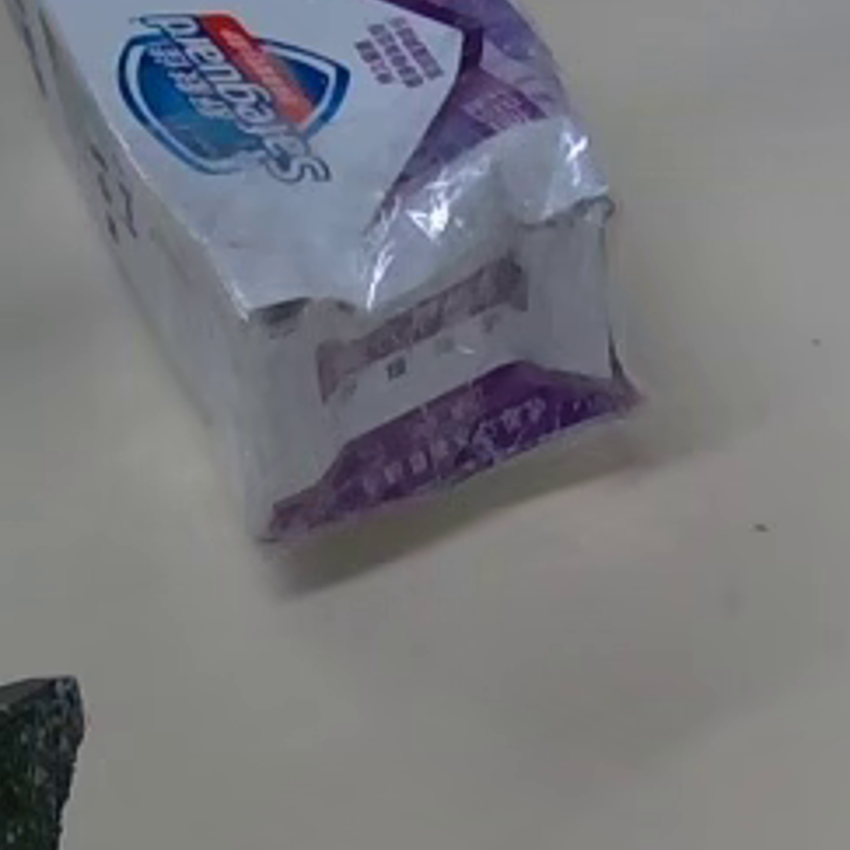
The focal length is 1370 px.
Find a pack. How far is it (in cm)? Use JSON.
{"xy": [316, 180], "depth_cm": 15.9}
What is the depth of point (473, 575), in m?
0.16
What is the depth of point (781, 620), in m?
0.16
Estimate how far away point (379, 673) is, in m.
0.15
